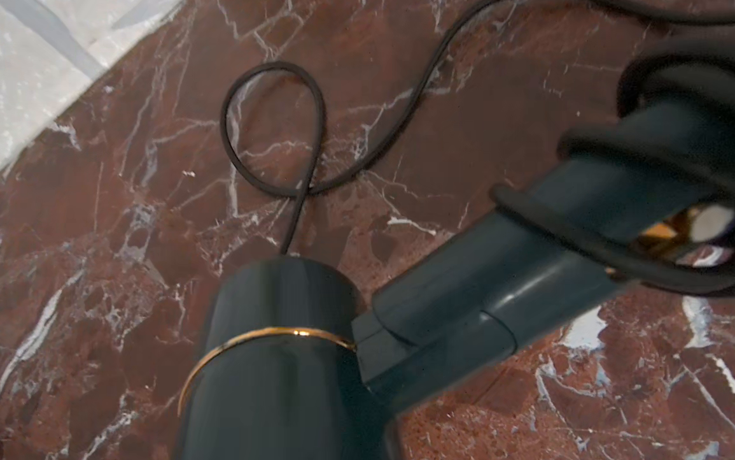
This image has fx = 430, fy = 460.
* **the spot at 558,8 depth (millimeters):** 258
* **the spot at 693,65 camera depth (millimeters):** 102
* **est. distance the spot at 234,148 to the spot at 693,65 (millimeters):** 251
* **the spot at 436,41 depth estimate (millimeters):** 275
* **the spot at 189,322 distance from viewpoint (millimeters):** 259
* **the spot at 234,148 depth (from camera) (millimeters):** 294
* **estimated 3D distance, the spot at 211,198 to the spot at 436,41 (millimeters):** 171
* **depth of the spot at 211,198 (millimeters):** 286
